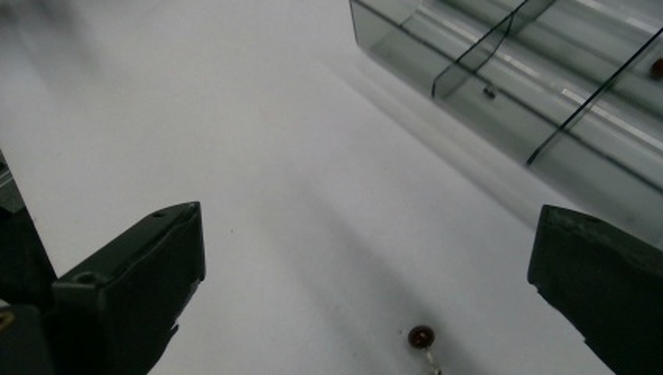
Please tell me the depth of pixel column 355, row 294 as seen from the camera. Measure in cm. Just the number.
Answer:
16.1
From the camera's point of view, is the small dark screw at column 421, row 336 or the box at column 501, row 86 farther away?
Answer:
box
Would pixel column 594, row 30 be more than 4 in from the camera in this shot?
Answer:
Yep.
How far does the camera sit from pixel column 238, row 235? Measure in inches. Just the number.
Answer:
7.3
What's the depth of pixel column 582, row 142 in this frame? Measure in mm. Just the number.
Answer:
169
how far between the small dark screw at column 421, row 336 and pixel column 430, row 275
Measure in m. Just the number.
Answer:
0.028
